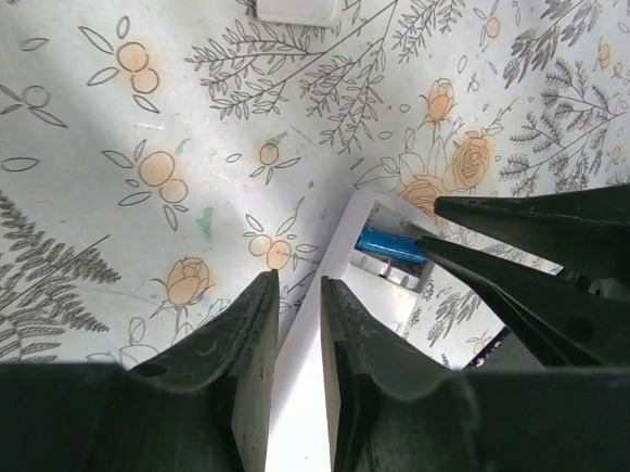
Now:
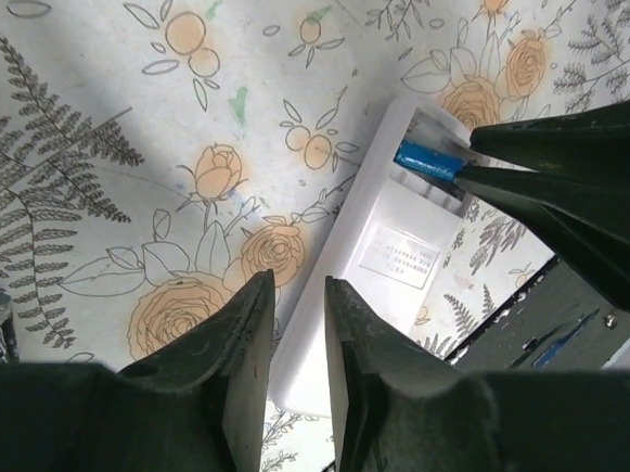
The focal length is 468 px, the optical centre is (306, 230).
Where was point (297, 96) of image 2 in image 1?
[258, 209]
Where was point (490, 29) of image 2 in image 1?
[436, 134]
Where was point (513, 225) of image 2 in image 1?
[468, 299]
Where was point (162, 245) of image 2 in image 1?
[137, 348]
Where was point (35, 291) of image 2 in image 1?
hidden
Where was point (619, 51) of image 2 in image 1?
[559, 139]
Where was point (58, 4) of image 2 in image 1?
[45, 158]
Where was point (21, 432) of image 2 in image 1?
on the gripper
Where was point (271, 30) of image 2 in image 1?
[233, 158]
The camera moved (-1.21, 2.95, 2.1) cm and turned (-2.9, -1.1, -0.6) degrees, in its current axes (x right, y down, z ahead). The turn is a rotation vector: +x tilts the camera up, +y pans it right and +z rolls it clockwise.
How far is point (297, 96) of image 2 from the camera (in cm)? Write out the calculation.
In image 1: (258, 209)
Lens distortion: small
Without the rotation = (258, 209) rotated by (2.9, 1.1, 0.6) degrees = (267, 185)
Parallax in y = 185 - 96 = 89 px
Pixels from centre = 185 - 230 = -45 px
Depth = (focal length * move down - pixels from centre * move ahead) / parallax = (468 * 2.95 - (-45) * 2.1) / 89 = (1380.6 - (-94.5)) / 89 = 1475.1 / 89 = 16.6 cm
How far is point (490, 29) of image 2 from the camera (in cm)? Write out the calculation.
In image 1: (436, 134)
Lens distortion: small
Without the rotation = (436, 134) rotated by (2.9, 1.1, 0.6) degrees = (448, 110)
Parallax in y = 110 - 29 = 81 px
Pixels from centre = 110 - 230 = -120 px
Depth = (focal length * move down - pixels from centre * move ahead) / parallax = (468 * 2.95 - (-120) * 2.1) / 81 = (1380.6 - (-252)) / 81 = 1632.6 / 81 = 20.2 cm
